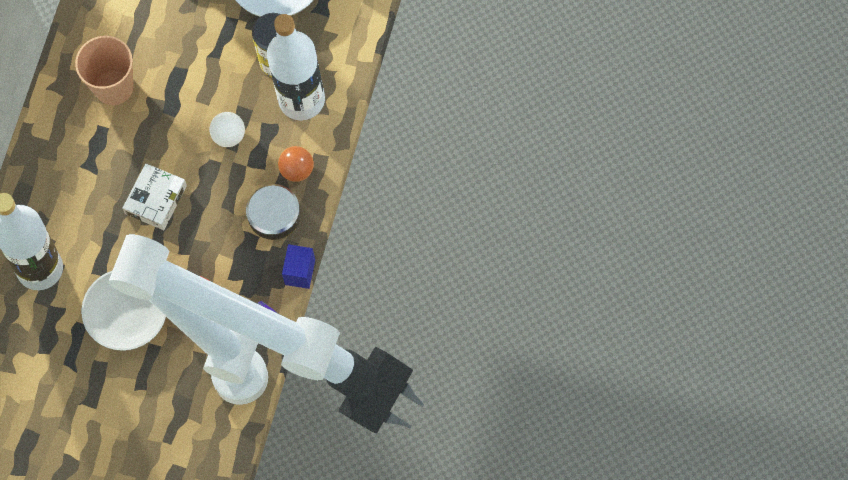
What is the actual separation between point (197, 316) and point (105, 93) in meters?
0.55

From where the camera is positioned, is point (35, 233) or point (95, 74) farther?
point (95, 74)

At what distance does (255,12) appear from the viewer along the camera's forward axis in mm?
4441

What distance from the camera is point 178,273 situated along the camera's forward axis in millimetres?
3854

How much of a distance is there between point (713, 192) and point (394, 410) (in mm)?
760

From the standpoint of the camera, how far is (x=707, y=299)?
17.180 feet

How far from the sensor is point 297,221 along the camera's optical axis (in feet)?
14.19

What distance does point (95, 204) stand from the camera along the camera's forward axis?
14.341 feet

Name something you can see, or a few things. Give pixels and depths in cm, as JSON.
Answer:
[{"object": "block", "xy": [298, 266], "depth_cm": 426.2}, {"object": "bottle", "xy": [295, 71], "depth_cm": 422.3}]

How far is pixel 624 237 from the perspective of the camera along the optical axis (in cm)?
528.7

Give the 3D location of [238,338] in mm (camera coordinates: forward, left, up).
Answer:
(4110, 281, -149)

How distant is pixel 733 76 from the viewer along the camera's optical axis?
17.682 ft

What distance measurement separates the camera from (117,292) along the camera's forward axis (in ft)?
14.15

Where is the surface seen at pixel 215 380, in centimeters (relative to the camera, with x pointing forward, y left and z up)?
(422.6, 32.5, -21.9)

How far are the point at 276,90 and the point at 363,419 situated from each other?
605mm

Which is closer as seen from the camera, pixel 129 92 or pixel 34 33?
pixel 129 92

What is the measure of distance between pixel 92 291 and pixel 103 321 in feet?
0.17

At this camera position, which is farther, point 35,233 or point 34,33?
point 34,33
